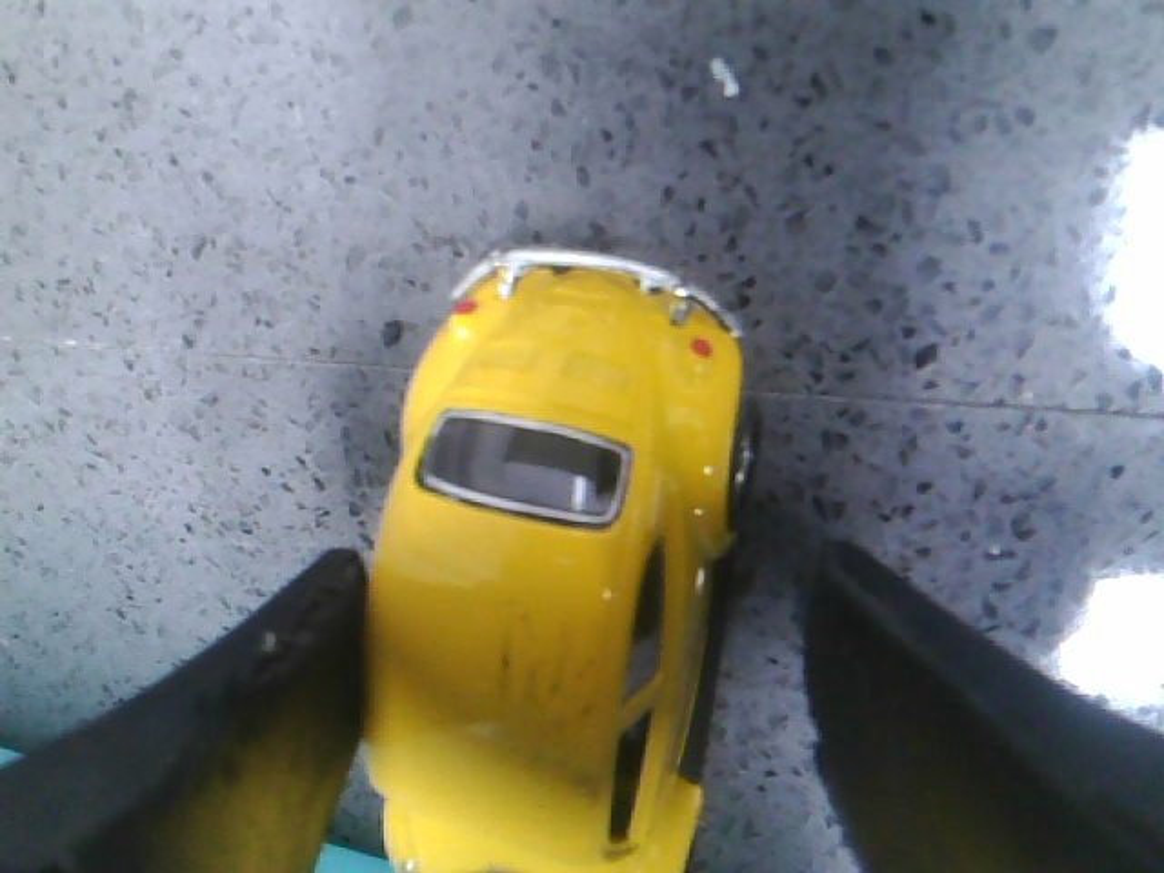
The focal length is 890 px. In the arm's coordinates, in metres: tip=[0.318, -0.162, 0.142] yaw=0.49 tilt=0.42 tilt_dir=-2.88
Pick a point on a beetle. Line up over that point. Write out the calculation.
Beetle: at (548, 601)
Going straight down, the gripper lands at: (580, 655)
Offset right in the picture ≈ 0.002 m
Offset up in the picture ≈ 0.015 m
Picture right, in the arm's axes = (cos(yaw), sin(yaw)) = (cos(0.49), sin(0.49)) = (0.882, 0.471)
Picture up, in the arm's axes = (-sin(yaw), cos(yaw)) = (-0.471, 0.882)
Move = offset right · picture right + offset up · picture up = 0.002 · (0.882, 0.471) + 0.015 · (-0.471, 0.882) = (-0.005, 0.014) m
New position = tip + move = (0.318, -0.162) + (-0.005, 0.014) = (0.313, -0.148) m
Length of the move = √((-0.005)² + 0.014²) = 0.015 m
Lined up already (within 0.02 m)? 0.015 < 0.02, so yes
